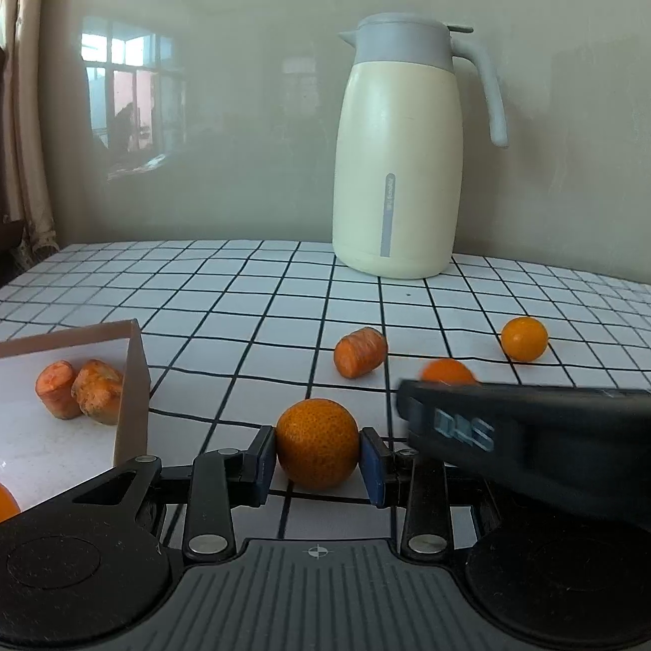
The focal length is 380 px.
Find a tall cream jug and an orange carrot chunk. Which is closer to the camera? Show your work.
Tall cream jug: at (400, 129), depth ≈ 28.7 cm
Orange carrot chunk: at (361, 351), depth ≈ 21.9 cm
Compare the depths: 21.9 < 28.7
Closer: orange carrot chunk
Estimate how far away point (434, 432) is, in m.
0.091
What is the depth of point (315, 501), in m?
0.156
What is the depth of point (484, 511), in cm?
7.5
